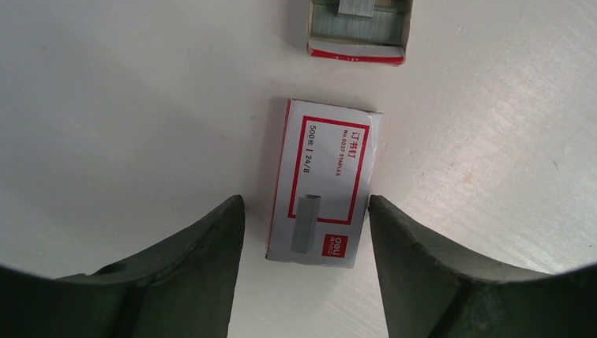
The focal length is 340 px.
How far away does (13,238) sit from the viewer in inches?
6.22

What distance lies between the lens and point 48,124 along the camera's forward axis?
147 millimetres

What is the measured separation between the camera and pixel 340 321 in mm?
166

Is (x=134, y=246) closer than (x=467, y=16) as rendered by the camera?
No

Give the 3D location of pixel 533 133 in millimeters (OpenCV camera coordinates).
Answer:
(105, -16, 146)

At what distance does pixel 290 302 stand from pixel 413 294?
0.09 m

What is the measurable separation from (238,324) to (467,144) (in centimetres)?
13.6

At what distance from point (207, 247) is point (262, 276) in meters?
0.07

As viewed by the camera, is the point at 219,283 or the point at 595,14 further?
the point at 595,14

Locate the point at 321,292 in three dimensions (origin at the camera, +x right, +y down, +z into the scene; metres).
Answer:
(0.011, 0.059, 0.163)

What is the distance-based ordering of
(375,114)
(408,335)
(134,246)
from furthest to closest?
1. (134,246)
2. (375,114)
3. (408,335)

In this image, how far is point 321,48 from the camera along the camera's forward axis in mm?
131

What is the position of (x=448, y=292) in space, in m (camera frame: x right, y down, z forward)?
(0.029, 0.024, 0.064)

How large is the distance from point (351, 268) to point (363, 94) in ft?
0.26

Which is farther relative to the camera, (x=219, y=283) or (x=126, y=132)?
(x=126, y=132)

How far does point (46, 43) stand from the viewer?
0.461 ft

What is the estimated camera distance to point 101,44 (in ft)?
0.46

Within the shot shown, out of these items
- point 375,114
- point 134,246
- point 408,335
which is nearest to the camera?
point 408,335

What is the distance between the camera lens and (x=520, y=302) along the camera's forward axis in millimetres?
46

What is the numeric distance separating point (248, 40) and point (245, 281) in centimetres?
10.8

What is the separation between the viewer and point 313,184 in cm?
13.8

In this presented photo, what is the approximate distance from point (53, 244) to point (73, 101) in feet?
0.22

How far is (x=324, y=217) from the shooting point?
0.465ft
